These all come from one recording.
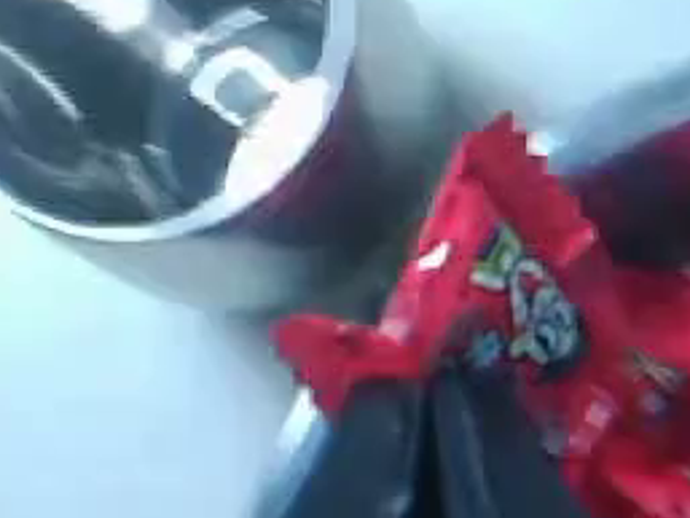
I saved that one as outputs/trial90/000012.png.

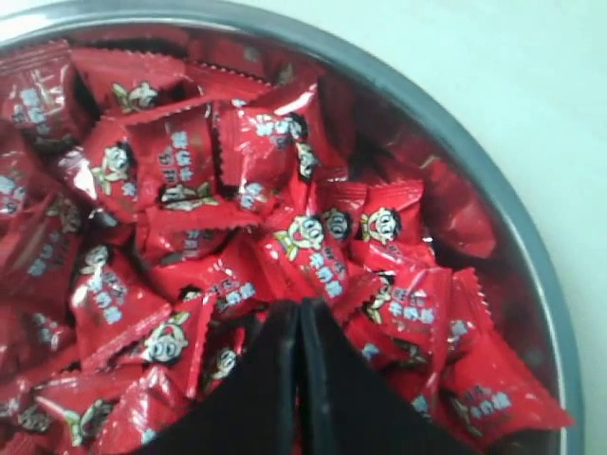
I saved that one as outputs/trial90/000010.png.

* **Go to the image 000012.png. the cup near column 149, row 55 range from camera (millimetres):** 253
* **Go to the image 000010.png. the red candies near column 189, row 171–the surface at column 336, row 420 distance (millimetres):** 86
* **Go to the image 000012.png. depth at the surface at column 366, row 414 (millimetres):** 107
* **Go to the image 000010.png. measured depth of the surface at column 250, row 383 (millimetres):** 77
